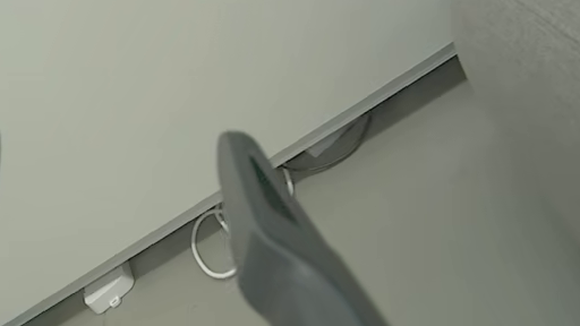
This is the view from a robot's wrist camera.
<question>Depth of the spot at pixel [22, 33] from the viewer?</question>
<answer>26.3 inches.</answer>
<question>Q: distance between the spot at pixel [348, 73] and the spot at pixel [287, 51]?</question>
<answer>3.8 inches.</answer>
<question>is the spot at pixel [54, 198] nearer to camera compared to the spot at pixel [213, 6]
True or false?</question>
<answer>False.</answer>
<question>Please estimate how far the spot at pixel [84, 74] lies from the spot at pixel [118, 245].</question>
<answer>12.8 inches.</answer>
